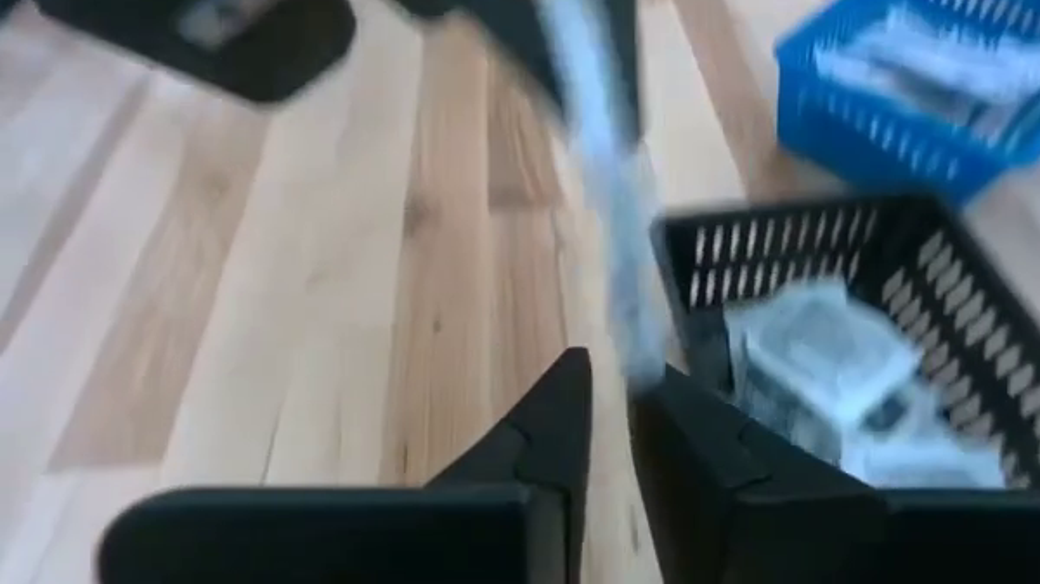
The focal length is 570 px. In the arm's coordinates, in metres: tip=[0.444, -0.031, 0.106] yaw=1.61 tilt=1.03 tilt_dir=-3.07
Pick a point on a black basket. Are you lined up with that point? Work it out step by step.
Black basket: at (891, 243)
Going straight down, the gripper lands at: (602, 523)
Gap right in the image ≈ 0.118 m
Gap up in the image ≈ 0.094 m
Image right, in the arm's axes = (cos(yaw), sin(yaw)) = (cos(1.61), sin(1.61)) = (-0.039, 0.999)
Image up, in the arm's axes = (-sin(yaw), cos(yaw)) = (-0.999, -0.039)
Move = gap right · image right + gap up · image up = 0.118 · (-0.039, 0.999) + 0.094 · (-0.999, -0.039) = (-0.099, 0.114) m
Goal = tip + move = (0.444, -0.031) + (-0.099, 0.114) = (0.345, 0.083) m
Distance to move = √((-0.099)² + 0.114²) = 0.151 m
Lined up (within 0.02 m)? 0.151 ≥ 0.02, so no
